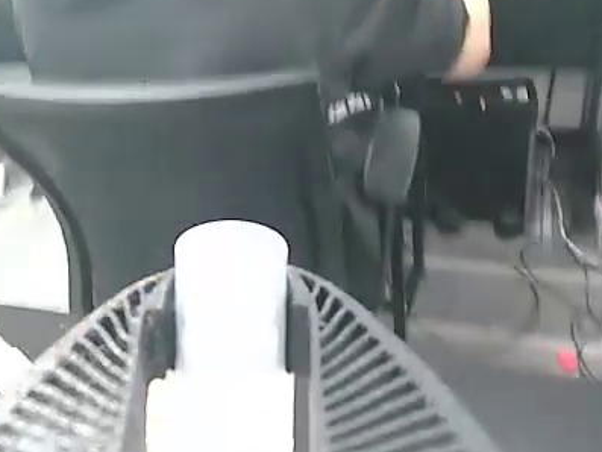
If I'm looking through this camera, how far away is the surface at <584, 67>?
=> 1.51 m
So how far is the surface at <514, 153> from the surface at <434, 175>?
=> 0.19 m
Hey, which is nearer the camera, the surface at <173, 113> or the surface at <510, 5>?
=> the surface at <173, 113>
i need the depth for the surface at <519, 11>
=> 1.46 m
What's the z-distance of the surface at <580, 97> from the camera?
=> 1.55 m
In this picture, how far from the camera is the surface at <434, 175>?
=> 1.66 m
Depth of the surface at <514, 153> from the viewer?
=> 1.57 m
